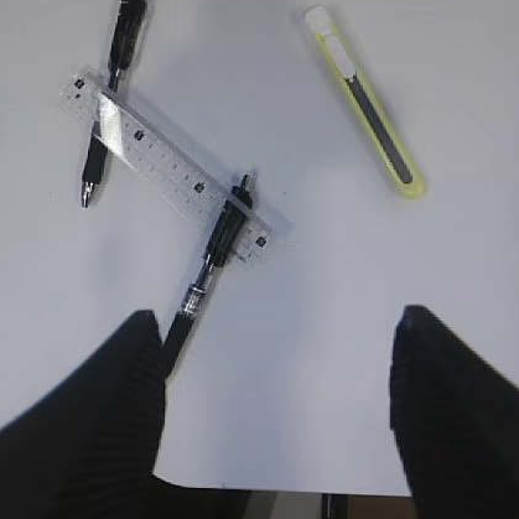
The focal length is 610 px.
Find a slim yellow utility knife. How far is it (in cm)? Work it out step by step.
Location: (352, 78)
Edges: (312, 9), (418, 197)
Span in the image = √((418 - 312)² + (197 - 9)²) = 216 px
Real span ≈ 12.8 cm
Depth = focal length × real span / span in the image = 610 × 12.8 / 216 = 36.1 cm
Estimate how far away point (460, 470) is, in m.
0.082
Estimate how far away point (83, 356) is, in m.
0.381
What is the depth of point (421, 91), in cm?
36.3
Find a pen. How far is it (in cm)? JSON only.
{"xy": [134, 4], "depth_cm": 37.7}
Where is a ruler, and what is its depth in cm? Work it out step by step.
Location: (129, 131)
Edges: (73, 78), (272, 250)
Span in the image = √((272 - 73)² + (250 - 78)²) = 263 px
Real span ≈ 16.3 cm
Depth = focal length × real span / span in the image = 610 × 16.3 / 263 = 37.8 cm
